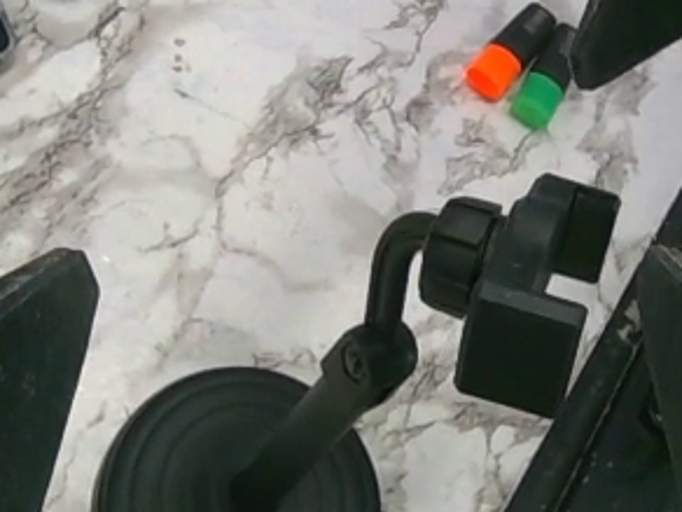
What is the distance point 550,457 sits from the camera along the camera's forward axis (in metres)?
0.441

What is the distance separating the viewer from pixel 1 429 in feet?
0.397

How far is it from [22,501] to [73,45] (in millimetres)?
373

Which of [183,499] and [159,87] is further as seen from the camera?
[159,87]

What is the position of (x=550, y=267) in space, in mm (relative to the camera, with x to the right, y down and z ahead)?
(44, 2, 191)

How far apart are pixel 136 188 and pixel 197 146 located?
41mm

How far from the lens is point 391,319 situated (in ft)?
0.821

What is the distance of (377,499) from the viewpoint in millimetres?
388

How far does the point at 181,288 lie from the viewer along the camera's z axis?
16.38 inches

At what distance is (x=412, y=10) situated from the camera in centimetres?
57.3

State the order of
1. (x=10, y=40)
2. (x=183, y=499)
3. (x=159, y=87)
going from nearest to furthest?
(x=183, y=499) < (x=10, y=40) < (x=159, y=87)

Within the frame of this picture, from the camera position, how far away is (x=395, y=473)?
0.408m

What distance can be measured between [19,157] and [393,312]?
0.790ft

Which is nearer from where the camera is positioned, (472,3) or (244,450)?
(244,450)

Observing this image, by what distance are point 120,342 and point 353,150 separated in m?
0.169

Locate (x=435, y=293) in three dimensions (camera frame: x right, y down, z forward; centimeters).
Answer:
(2.2, 0.8, 21.0)

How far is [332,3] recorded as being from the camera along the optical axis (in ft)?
1.804

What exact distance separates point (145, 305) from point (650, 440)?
260mm

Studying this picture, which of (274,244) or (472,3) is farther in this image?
(472,3)

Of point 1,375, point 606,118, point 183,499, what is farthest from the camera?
point 606,118

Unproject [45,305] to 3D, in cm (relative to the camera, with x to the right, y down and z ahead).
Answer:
(-4.1, 0.7, 13.3)

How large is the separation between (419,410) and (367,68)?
208mm

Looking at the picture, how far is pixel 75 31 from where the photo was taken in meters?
0.467
